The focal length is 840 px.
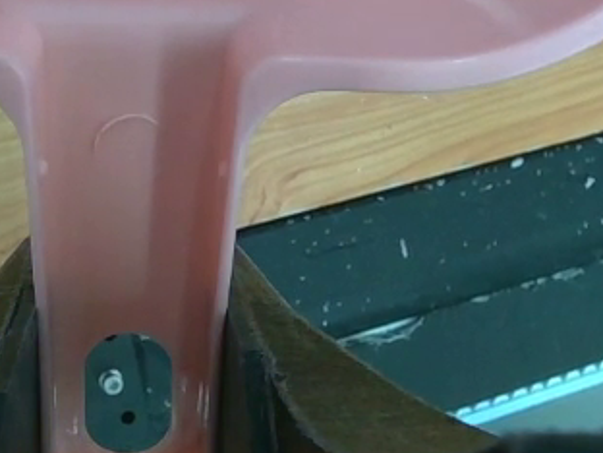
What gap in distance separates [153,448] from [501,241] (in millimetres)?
346

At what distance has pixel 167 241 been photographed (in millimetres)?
101

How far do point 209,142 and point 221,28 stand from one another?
13 millimetres

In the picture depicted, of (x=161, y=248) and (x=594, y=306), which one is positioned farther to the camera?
(x=594, y=306)

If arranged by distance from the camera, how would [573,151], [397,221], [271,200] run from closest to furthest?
[271,200] < [397,221] < [573,151]

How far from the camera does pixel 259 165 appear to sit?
38.0cm

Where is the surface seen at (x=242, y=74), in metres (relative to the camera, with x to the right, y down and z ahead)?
(-0.007, -0.017, 0.093)

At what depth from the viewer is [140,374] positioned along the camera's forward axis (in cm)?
10.9

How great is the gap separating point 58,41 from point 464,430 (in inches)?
2.28

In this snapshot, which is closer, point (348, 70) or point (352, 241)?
point (348, 70)

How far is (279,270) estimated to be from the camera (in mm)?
393

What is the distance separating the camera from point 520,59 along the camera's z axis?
3.77 inches

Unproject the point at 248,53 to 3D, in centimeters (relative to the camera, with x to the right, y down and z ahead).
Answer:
(-0.6, -1.9, 9.3)

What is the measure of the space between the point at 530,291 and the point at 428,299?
0.06m

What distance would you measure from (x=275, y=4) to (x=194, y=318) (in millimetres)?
40

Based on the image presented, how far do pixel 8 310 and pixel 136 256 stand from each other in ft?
0.06

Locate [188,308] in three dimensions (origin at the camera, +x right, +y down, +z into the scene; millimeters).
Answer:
(-15, 10, 106)

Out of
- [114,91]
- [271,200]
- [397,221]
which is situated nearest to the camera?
[114,91]

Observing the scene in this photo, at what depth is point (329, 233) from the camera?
0.40 meters

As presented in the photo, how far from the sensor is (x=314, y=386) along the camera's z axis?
0.09 meters

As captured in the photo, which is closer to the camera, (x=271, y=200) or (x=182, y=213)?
(x=182, y=213)

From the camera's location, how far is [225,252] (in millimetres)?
103

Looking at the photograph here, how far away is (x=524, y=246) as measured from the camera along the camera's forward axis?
0.44 metres
